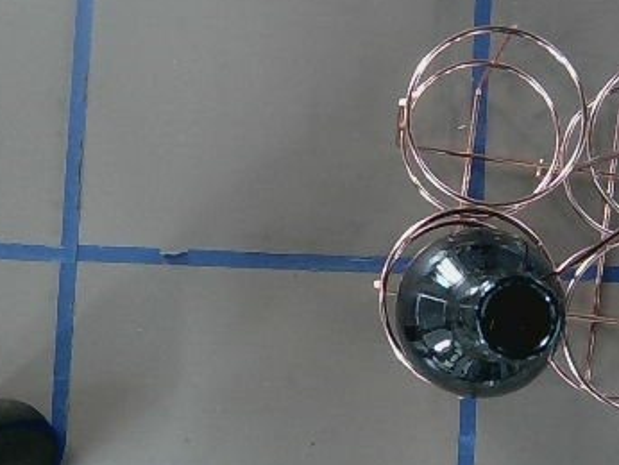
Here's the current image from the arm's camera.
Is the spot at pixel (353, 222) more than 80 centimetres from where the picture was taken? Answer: No
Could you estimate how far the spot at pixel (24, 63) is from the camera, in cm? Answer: About 52.7 centimetres from the camera.
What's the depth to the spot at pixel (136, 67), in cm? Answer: That's 52.0 centimetres.
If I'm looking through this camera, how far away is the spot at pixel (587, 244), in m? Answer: Approximately 0.481 metres.
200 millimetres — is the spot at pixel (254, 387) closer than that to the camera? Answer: No
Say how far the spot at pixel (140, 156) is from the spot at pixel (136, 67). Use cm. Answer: ~5.4 centimetres
